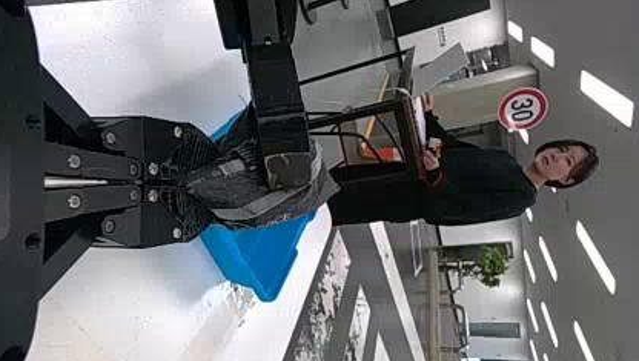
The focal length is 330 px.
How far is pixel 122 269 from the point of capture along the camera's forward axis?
0.353 m

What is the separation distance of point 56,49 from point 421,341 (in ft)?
21.197

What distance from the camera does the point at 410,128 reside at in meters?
1.269

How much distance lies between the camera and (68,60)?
13.03 inches

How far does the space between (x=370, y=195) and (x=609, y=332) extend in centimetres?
531.4

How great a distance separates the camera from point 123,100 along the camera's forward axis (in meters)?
0.381

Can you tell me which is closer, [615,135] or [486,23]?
[615,135]

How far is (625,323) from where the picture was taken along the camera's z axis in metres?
4.170

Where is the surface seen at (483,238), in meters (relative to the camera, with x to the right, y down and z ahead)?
(4.044, 1.447, 8.166)

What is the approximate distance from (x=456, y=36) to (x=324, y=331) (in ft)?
19.297

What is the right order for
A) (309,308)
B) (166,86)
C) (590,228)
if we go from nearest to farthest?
(166,86) → (309,308) → (590,228)

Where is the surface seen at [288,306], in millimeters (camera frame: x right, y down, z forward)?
(-60, 241, 636)

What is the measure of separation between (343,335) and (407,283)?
287.4cm

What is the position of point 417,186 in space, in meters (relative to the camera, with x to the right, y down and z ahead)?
(0.416, 0.027, 1.418)

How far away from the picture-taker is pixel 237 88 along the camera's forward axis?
0.578 m

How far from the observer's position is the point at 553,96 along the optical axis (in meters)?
5.046

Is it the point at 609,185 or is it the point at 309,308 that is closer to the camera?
the point at 309,308

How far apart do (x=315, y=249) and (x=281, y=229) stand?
21.5cm

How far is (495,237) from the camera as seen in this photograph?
26.507 feet

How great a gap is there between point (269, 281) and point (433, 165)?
38.77 inches

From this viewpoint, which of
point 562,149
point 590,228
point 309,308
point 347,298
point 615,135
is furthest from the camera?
point 590,228

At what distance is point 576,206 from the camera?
16.229 ft

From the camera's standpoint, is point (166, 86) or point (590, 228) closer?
point (166, 86)
